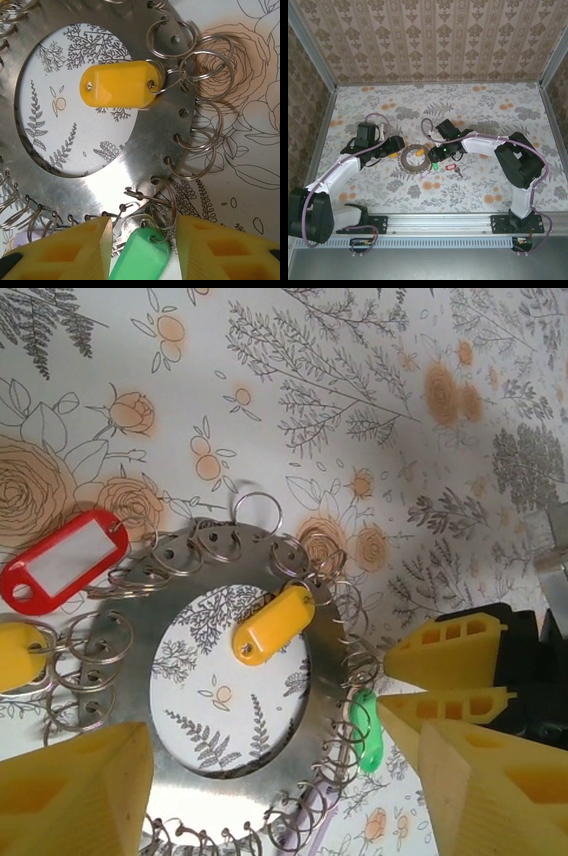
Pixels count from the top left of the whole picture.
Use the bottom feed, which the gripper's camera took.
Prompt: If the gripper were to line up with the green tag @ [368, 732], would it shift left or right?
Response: right

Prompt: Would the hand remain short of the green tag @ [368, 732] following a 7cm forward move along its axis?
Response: yes

